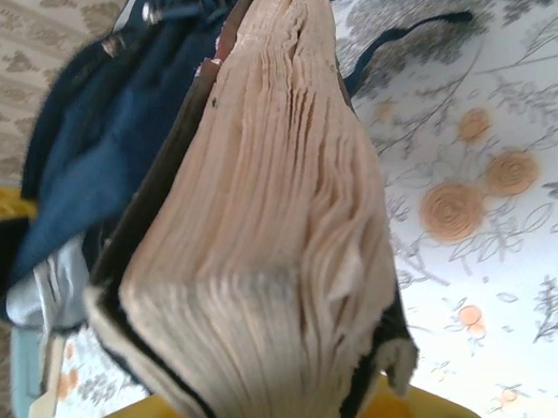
Give the depth of the spot at 55,390 relative to the camera.
A. 227 cm
B. 32 cm
C. 119 cm
D. 62 cm

D.

The spot at 289,68: less than 10 cm from camera?
A. Yes
B. No

A.

which is nearer, the spot at 448,264 or the spot at 25,78
A. the spot at 25,78
B. the spot at 448,264

B.

Let me know how far beyond the spot at 511,336 the spot at 353,49 sits along the viewing direction.
A. 6 cm
B. 10 cm
C. 3 cm

B.

Camera distance of the spot at 216,195?
A. 25 cm
B. 12 cm
C. 6 cm

C.

